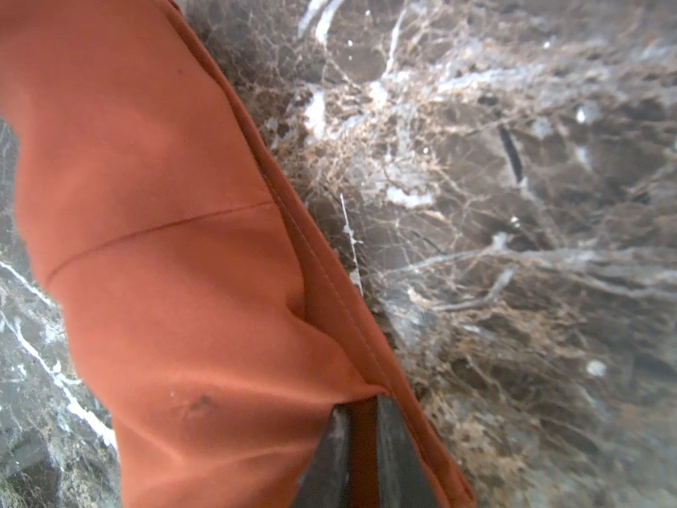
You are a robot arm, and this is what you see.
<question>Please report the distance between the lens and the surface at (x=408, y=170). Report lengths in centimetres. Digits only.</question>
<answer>9.2</answer>
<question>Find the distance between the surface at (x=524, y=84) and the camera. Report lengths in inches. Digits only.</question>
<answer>3.0</answer>
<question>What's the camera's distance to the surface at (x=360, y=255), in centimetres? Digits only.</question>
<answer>10.1</answer>
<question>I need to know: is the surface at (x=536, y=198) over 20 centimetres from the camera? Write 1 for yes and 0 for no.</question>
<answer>0</answer>
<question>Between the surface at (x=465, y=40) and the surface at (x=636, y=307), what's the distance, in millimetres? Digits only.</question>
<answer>83</answer>
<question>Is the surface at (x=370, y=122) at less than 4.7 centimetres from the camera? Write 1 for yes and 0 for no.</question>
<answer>0</answer>
